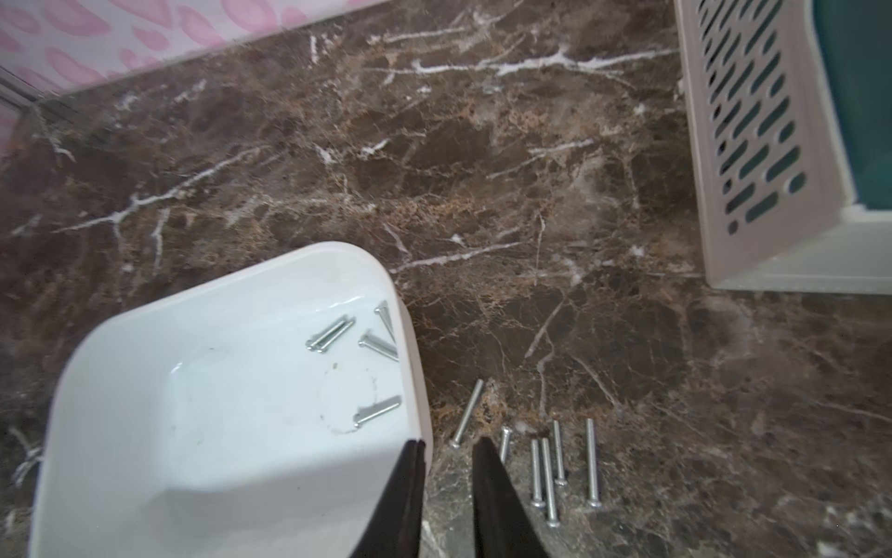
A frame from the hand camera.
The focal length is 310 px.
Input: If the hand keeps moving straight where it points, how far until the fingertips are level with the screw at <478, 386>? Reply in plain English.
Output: Looking down the gripper's axis, the fingertips are behind the screw at <478, 386> by 9.5 centimeters.
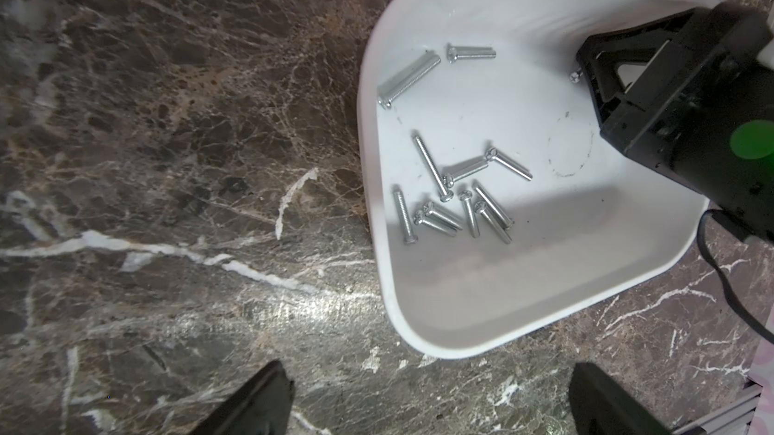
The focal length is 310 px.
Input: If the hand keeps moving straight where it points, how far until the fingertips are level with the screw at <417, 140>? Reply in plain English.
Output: Looking down the gripper's axis, the fingertips are behind the screw at <417, 140> by 11.3 centimeters.
